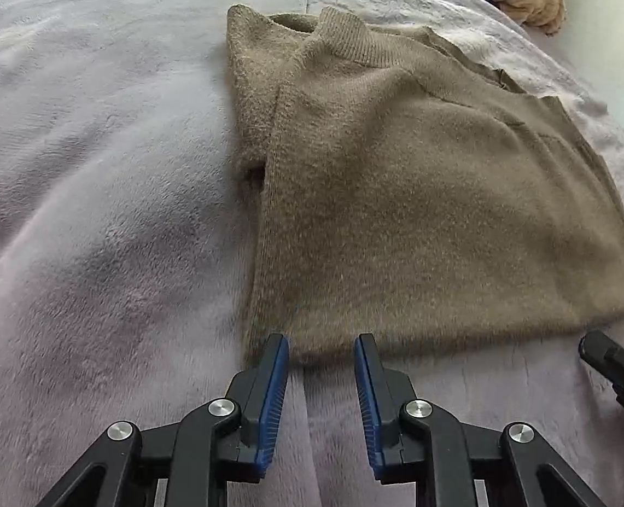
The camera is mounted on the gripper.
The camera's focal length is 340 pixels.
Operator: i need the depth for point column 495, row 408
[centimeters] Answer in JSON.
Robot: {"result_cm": 14.2}
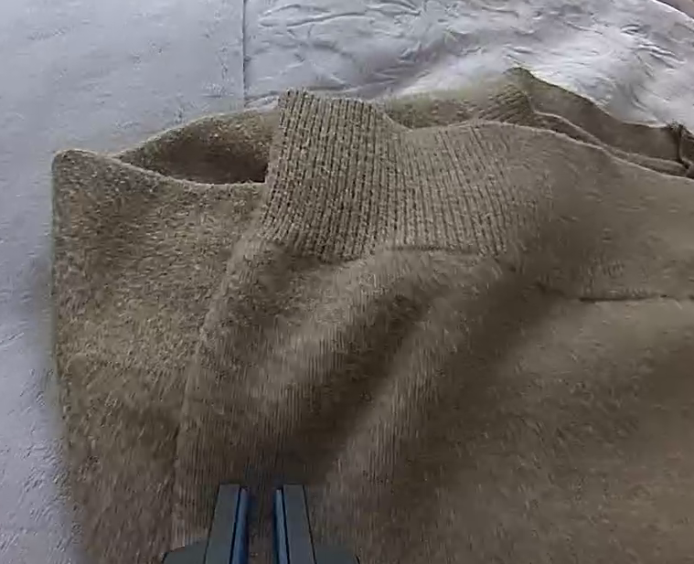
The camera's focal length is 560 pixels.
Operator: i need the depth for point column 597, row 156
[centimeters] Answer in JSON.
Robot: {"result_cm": 22.0}
